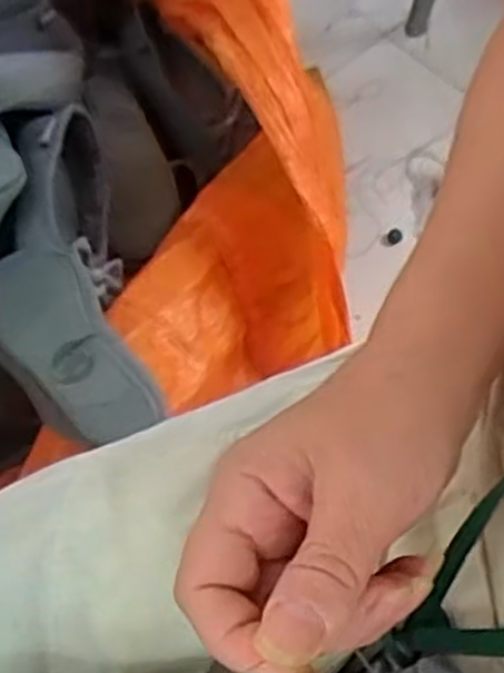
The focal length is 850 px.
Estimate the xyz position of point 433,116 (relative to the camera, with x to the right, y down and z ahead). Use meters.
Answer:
(0.226, -0.268, 1.162)

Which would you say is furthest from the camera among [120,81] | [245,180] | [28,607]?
[120,81]

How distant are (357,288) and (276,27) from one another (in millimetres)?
324

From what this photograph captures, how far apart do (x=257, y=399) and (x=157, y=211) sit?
530mm

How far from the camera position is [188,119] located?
3.158 feet

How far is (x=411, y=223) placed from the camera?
1.061 meters

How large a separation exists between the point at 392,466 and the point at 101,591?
15.6 centimetres

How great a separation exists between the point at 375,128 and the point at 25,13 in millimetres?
437

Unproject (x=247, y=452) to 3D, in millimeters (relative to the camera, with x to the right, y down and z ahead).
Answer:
(-2, 37, 266)

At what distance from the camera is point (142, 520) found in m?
0.358

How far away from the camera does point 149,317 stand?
758 mm

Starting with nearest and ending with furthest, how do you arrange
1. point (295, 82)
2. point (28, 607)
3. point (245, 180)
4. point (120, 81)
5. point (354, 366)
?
point (354, 366) < point (28, 607) < point (295, 82) < point (245, 180) < point (120, 81)

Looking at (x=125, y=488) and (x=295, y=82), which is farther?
(x=295, y=82)

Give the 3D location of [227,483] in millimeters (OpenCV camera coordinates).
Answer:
(-8, 45, 258)

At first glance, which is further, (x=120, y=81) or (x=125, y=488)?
(x=120, y=81)

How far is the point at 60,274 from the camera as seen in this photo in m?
0.728

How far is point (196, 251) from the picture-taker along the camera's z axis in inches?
31.88

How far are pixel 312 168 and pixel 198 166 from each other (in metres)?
0.237

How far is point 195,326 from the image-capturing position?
30.47 inches

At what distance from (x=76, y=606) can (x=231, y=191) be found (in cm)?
57.9

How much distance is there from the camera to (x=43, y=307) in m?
0.696

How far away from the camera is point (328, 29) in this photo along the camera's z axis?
1.222 m

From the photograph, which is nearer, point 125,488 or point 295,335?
point 125,488
